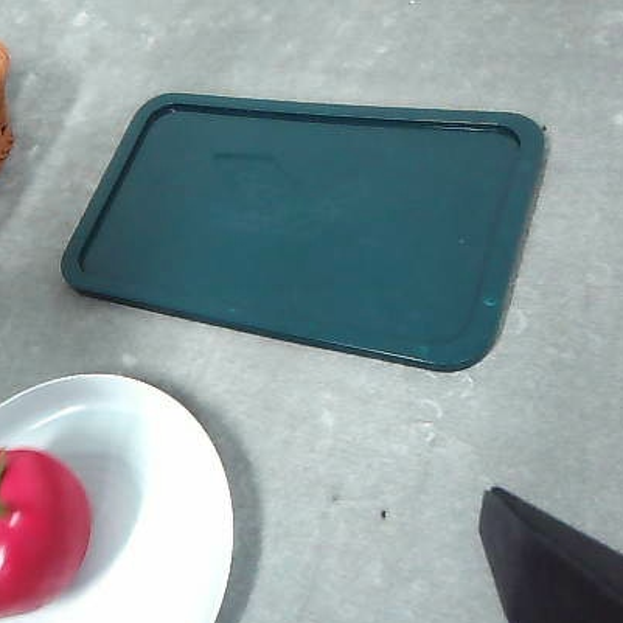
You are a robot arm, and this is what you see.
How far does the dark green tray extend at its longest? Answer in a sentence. The length of the dark green tray is about 26.3 cm.
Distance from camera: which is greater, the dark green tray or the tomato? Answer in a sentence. Of the dark green tray and the tomato, the one with the larger depth is the dark green tray.
